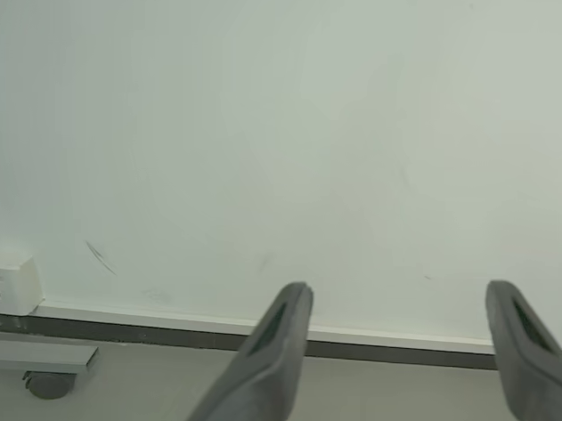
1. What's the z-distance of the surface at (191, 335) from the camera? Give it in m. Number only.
0.812
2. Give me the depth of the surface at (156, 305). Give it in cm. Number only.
80.4
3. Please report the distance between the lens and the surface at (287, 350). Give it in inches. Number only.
3.4
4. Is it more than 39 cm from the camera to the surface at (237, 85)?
Yes.
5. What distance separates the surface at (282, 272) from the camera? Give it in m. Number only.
0.742
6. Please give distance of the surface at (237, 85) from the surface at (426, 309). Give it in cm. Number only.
47.3
